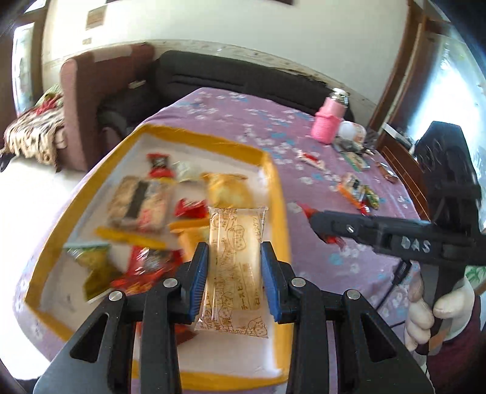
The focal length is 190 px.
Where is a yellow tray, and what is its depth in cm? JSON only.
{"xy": [276, 193], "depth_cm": 24.1}
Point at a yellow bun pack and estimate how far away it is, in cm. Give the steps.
Position in the image: (226, 191)
Opposite edges: (207, 190), (250, 191)
Apparent size = sqrt((250 - 207)**2 + (191 - 190)**2) = 43 px
True size ~ 5.6 cm
Depth = focal length * true size / apparent size = 190 * 5.6 / 43 = 24.7 cm
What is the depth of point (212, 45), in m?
1.239
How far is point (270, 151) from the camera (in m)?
0.389
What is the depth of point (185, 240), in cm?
16.4
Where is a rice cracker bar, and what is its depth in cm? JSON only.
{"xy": [138, 202], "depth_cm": 19.0}
